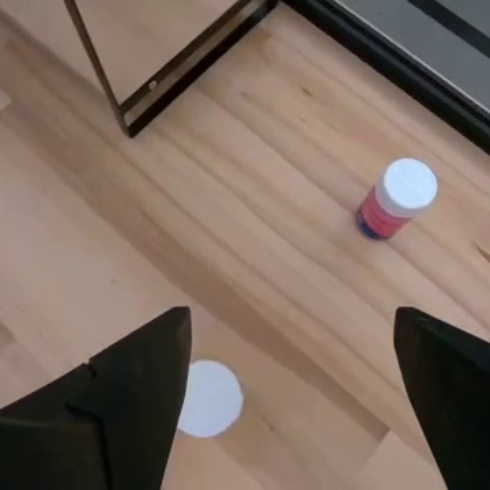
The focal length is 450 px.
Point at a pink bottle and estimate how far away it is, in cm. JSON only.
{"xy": [400, 196], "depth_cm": 30.2}
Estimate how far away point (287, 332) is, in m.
0.35
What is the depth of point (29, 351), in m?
0.34
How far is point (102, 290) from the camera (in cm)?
35.2
